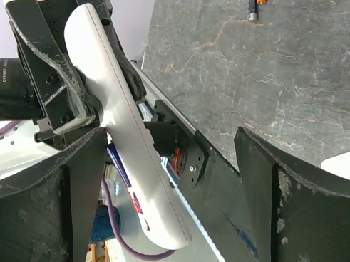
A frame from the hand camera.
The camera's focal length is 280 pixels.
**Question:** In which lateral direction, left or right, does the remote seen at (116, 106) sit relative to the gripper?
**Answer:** left

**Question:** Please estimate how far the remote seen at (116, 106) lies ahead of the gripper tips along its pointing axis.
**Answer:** about 7 mm

